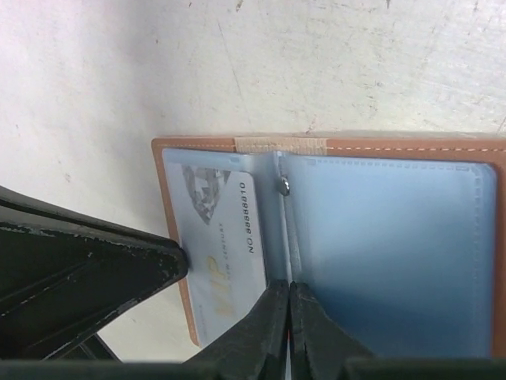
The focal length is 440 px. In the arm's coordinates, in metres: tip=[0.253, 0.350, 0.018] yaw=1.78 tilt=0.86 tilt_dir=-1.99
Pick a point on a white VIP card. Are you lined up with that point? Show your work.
White VIP card: at (213, 193)
Going straight down, the gripper lands at: (306, 281)
Error right in the picture ≈ -0.037 m
Error up in the picture ≈ 0.027 m
Picture right, in the arm's axes = (cos(yaw), sin(yaw)) = (cos(1.78), sin(1.78)) = (-0.208, 0.978)
Picture up, in the arm's axes = (-sin(yaw), cos(yaw)) = (-0.978, -0.208)
Move = error right × picture right + error up × picture up = -0.037 × (-0.208, 0.978) + 0.027 × (-0.978, -0.208) = (-0.019, -0.042) m
Target = tip + move = (0.253, 0.350) + (-0.019, -0.042) = (0.234, 0.308) m
Length of the move = √((-0.019)² + (-0.042)²) = 0.046 m
Lined up (within 0.02 m)? 0.046 ≥ 0.02, so no
